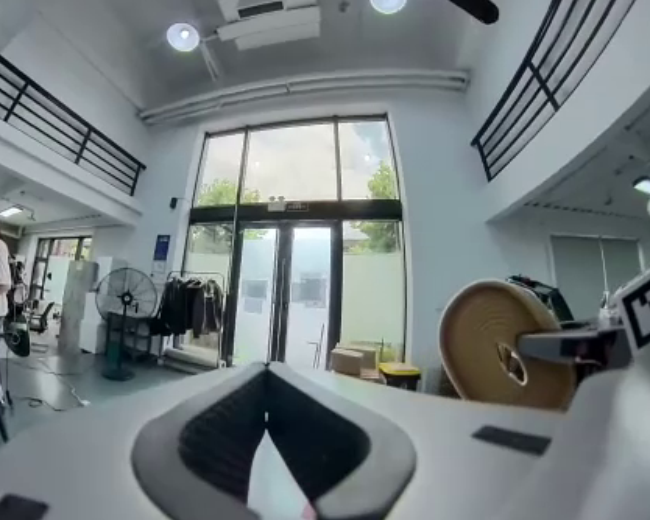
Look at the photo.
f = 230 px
Can the camera see the fan right now? -> Yes.
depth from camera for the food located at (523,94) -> The camera can't see the food from here.
The surface at (186,196) from the surface at (345,246), distance? -> 287 cm.
Where along the depth axis is the surface at (351,168), counting from the camera? -> 382 cm.
